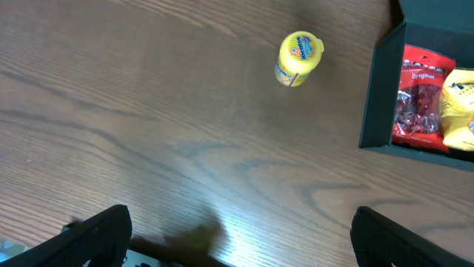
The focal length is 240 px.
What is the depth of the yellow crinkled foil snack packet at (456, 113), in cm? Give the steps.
Real size ≈ 12.2 cm
Edge pixels: (456, 68), (456, 147)
Size in the image = 147 - 68 = 79 px
Distance from the camera = focal length * real size / size in the image = 240 * 12.2 / 79 = 37.1 cm
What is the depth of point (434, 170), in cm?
39.0
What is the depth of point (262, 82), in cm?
41.1
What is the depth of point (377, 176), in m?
0.39
